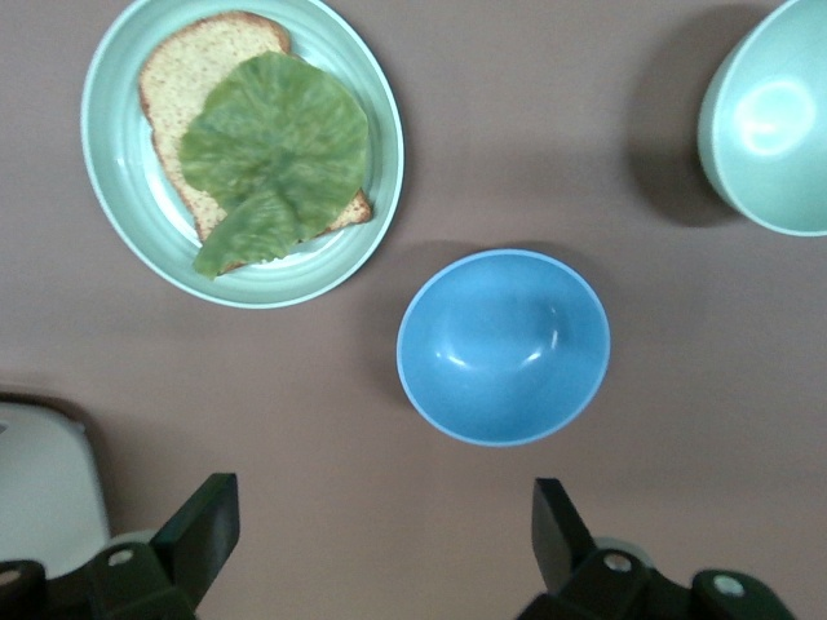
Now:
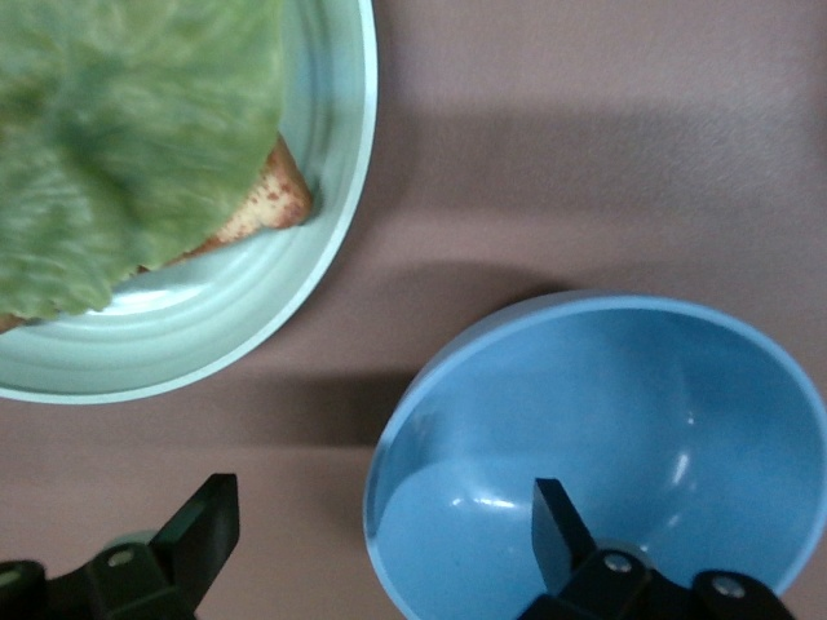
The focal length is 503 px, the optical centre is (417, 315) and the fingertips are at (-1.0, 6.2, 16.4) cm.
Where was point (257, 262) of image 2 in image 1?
[344, 240]
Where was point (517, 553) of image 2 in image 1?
[468, 388]
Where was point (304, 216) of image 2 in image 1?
[369, 217]
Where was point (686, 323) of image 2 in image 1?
[541, 264]
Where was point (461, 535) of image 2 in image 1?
[442, 379]
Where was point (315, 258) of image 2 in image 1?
[374, 237]
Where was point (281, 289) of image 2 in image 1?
[355, 253]
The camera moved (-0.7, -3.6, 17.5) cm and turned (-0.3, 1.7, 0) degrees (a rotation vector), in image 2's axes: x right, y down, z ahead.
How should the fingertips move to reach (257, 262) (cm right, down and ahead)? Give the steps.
In image 1: (344, 240)
Lens distortion: small
Without the rotation = (344, 240) rotated by (0.3, -1.7, 0) degrees = (329, 237)
Disparity in x = 329 − 257 = 72 px
Pixels from centre = 329 − 417 = -88 px
Depth = (focal length × move right − pixels from centre × move ahead) ÷ disparity = (503 × (-0.7) − (-88) × 17.5) ÷ 72 = (-352.1 − (-1540)) ÷ 72 = 1187.9 ÷ 72 = 16.5 cm
Right of the camera = (x − centre x) × depth ÷ focal length = (257 − 417) × 16.5 ÷ 503 = -5.2 cm
Down from the camera = (y − centre y) × depth ÷ focal length = (262 − 315) × 16.5 ÷ 503 = -1.7 cm
Offset = (right, down, depth) − fingertips = (-5.2, -1.7, 16.5) − (-1.0, 6.2, 16.4) = (-4.2, -7.9, 0.1) cm
Between the fingers? no
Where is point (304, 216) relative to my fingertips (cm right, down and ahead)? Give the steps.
In image 1: (369, 217)
Lens distortion: small
Without the rotation = (369, 217) rotated by (0.3, -1.7, 0) degrees = (354, 214)
Disparity in x = 354 − 304 = 50 px
Pixels from centre = 354 − 417 = -63 px
Depth = (focal length × move right − pixels from centre × move ahead) ÷ disparity = (503 × (-0.7) − (-63) × 17.5) ÷ 50 = (-352.1 − (-1102.5)) ÷ 50 = 750.4 ÷ 50 = 15.0 cm
Right of the camera = (x − centre x) × depth ÷ focal length = (304 − 417) × 15.0 ÷ 503 = -3.4 cm
Down from the camera = (y − centre y) × depth ÷ focal length = (216 − 315) × 15.0 ÷ 503 = -3.0 cm
Offset = (right, down, depth) − fingertips = (-3.4, -3.0, 15.0) − (-1.0, 6.2, 16.4) = (-2.4, -9.2, -1.4) cm
Between the fingers? no
